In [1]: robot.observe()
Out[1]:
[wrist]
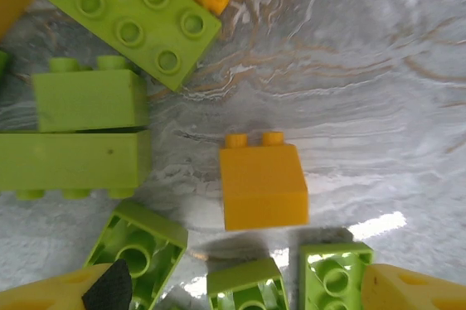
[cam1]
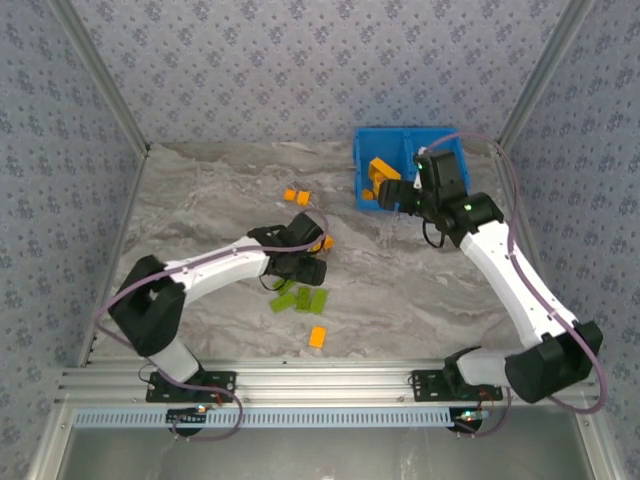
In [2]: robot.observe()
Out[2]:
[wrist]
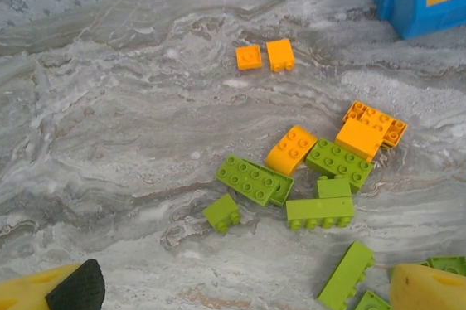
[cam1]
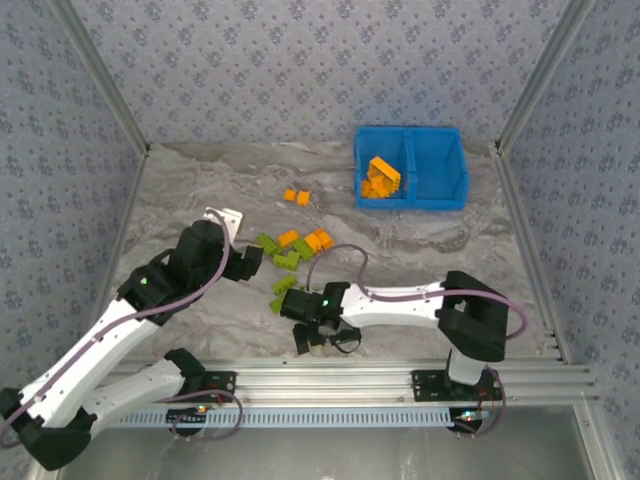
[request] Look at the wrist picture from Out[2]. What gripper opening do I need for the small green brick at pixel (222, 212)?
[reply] About 3.3 cm
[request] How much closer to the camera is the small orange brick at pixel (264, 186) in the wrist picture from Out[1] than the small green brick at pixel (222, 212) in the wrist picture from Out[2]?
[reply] 20.1 cm
